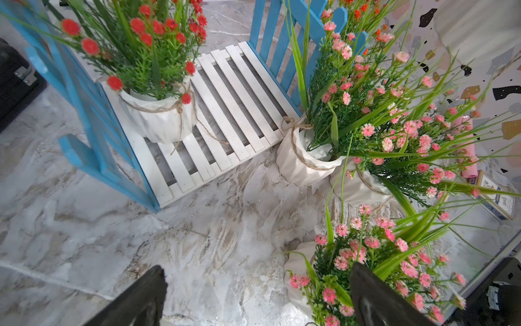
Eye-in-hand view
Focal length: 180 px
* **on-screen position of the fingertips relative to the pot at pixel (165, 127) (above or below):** below
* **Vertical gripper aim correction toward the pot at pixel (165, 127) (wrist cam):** up
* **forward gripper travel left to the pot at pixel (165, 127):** 0.170 m
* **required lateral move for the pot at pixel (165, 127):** left
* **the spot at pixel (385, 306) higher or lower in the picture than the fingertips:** lower
